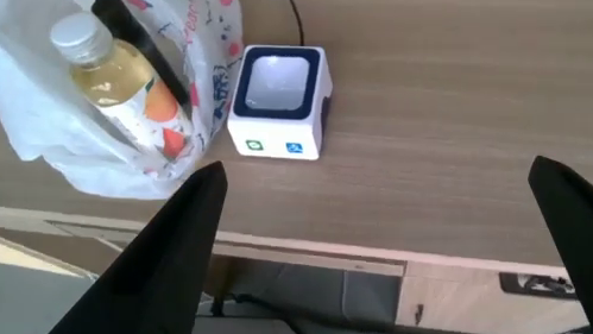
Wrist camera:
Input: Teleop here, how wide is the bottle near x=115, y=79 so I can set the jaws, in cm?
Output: 6.0 centimeters
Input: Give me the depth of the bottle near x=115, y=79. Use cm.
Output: 32.9 centimeters
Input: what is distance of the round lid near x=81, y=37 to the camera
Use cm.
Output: 29.8 centimeters
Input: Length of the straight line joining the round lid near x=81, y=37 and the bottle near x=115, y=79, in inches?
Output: 1.6 inches
